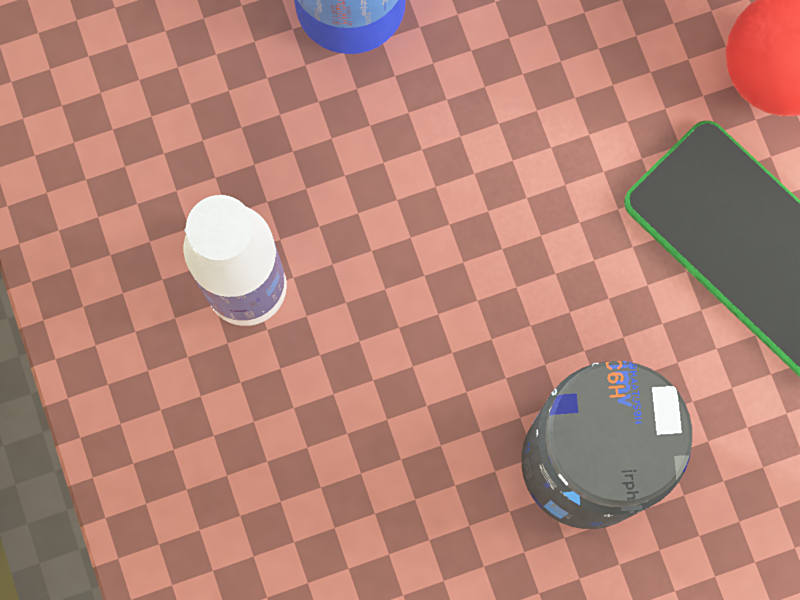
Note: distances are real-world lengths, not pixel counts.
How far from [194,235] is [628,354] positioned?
249mm

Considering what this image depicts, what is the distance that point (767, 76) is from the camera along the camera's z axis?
2.773 feet

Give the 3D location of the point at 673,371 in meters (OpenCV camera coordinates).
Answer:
(0.142, 0.037, 0.866)

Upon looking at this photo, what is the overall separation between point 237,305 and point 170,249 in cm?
8.0

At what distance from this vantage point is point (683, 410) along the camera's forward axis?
72.7 cm

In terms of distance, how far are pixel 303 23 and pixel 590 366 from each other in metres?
0.265

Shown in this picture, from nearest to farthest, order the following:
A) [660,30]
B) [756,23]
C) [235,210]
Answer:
[235,210]
[756,23]
[660,30]

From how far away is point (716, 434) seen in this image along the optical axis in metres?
0.860

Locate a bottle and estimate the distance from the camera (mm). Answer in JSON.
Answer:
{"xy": [234, 260], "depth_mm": 753}

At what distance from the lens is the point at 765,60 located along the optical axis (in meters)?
0.843

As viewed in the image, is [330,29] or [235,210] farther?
[330,29]

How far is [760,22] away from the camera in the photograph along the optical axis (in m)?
0.846

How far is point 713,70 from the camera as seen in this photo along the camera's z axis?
898mm

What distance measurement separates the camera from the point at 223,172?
887 millimetres

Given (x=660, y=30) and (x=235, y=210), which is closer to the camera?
(x=235, y=210)

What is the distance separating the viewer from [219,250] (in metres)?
0.747

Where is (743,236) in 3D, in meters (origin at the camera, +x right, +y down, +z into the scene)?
(0.179, -0.033, 0.872)

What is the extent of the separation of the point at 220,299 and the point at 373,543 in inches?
5.92
